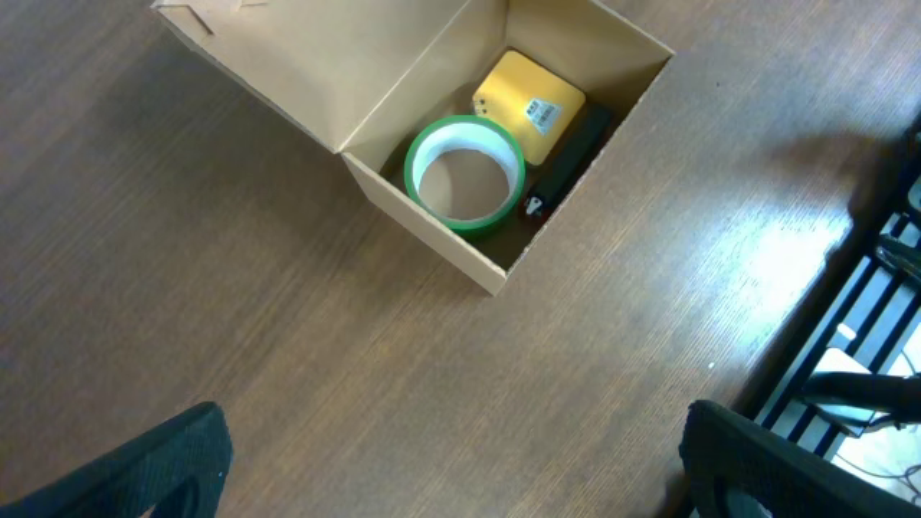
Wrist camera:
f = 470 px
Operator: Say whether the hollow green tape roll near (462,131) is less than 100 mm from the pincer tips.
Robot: Nope
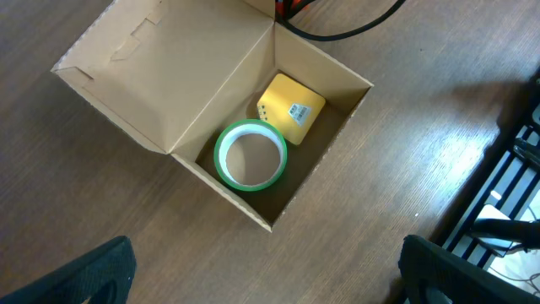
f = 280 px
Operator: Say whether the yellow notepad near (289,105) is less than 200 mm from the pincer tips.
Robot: Nope
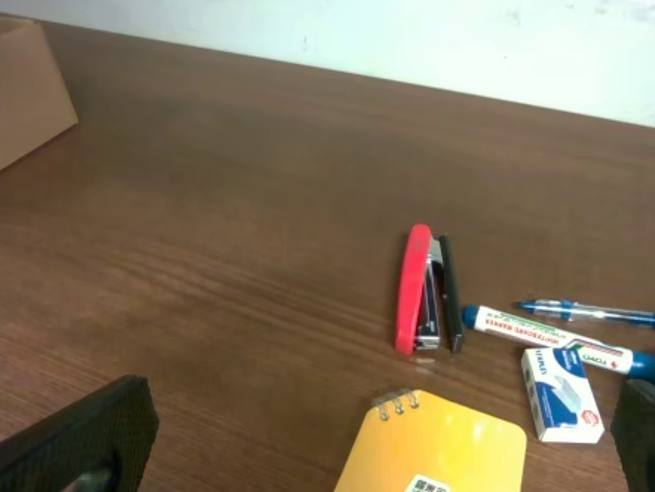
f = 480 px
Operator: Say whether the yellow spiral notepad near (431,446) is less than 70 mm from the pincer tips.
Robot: Nope
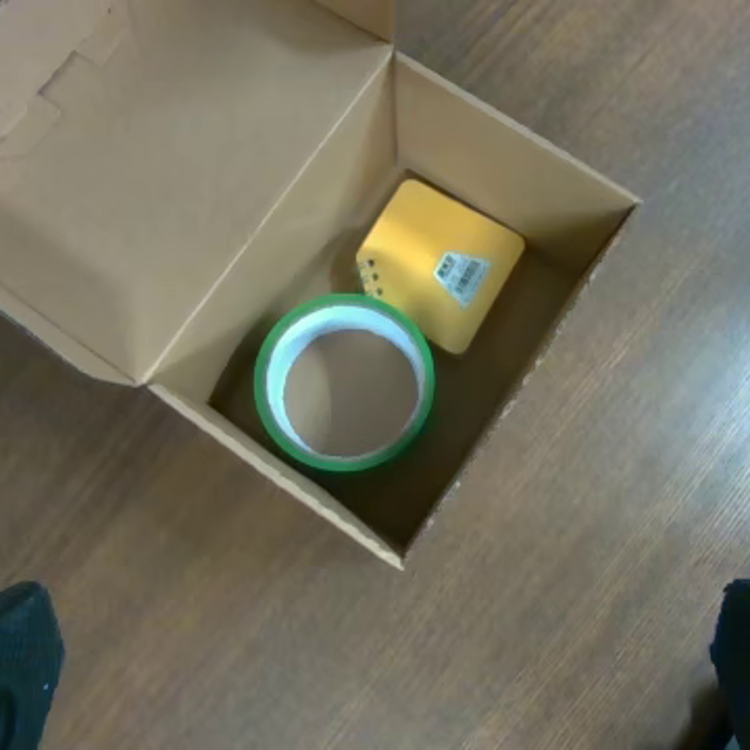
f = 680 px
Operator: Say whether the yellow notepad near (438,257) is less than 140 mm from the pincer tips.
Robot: Nope
